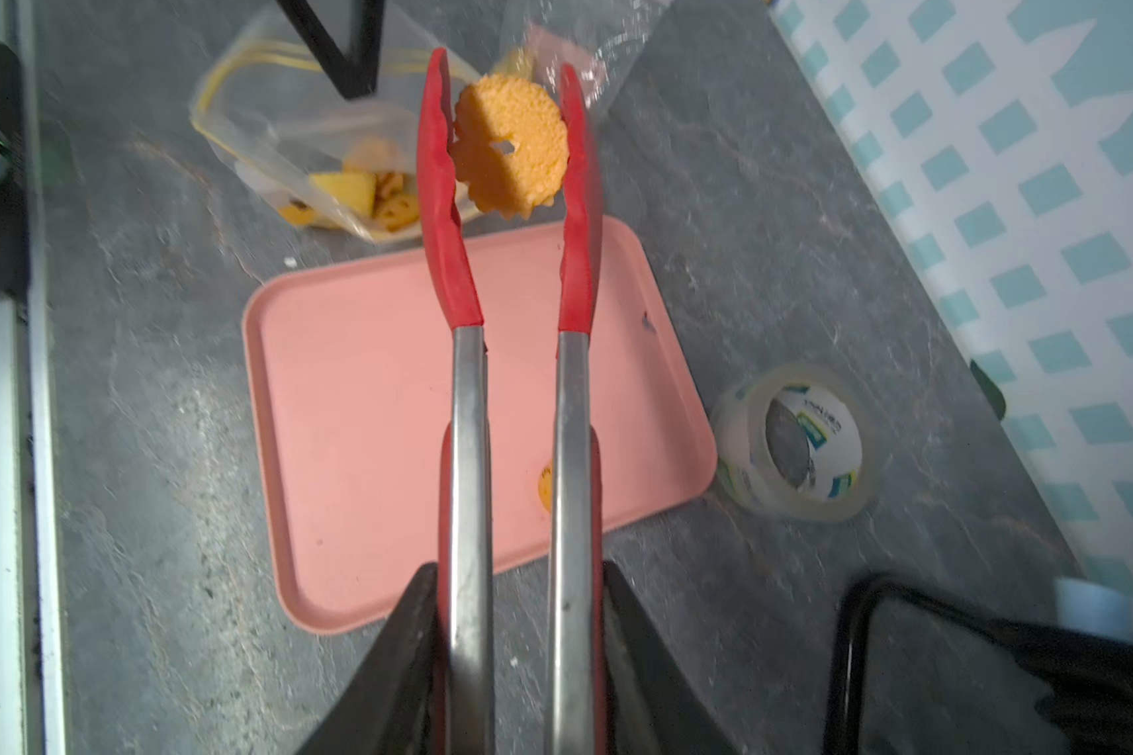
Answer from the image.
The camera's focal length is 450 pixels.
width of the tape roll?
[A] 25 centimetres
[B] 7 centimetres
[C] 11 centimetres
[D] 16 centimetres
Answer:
C
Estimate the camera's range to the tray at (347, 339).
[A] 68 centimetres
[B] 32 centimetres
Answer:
B
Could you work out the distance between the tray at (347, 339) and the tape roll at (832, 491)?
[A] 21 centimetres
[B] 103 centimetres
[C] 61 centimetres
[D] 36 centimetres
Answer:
D
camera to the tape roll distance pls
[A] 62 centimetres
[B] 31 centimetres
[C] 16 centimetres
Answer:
B
